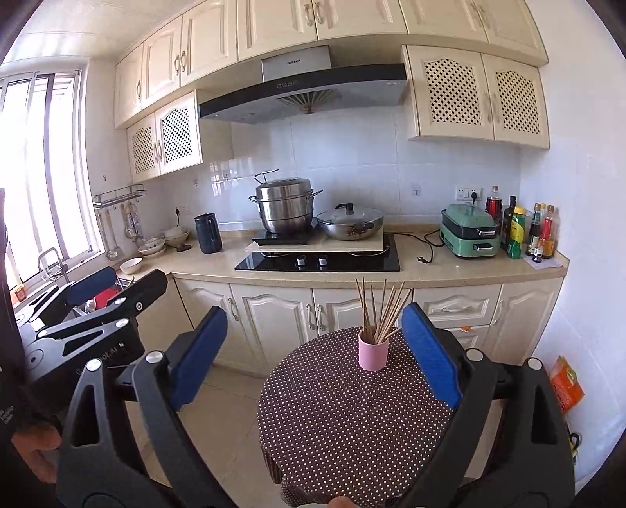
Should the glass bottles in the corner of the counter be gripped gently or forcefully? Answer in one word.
Gently
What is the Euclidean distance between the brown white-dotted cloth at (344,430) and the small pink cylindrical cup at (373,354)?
Around 0.211 m.
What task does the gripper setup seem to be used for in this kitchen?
It seems to be handling thin sticks and a small container on a covered table.
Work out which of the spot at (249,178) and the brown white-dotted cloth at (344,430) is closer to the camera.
Looks like the brown white-dotted cloth at (344,430).
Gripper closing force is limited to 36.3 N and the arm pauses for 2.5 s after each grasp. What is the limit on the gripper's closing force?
36.3 N
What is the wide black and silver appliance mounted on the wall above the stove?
It is a range hood.
